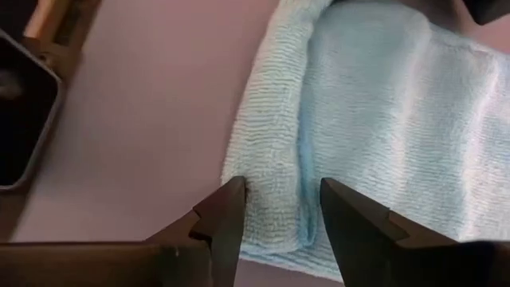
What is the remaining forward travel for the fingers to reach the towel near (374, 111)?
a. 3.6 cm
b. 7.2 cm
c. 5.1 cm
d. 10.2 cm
a.
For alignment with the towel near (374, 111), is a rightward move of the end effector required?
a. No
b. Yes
b.
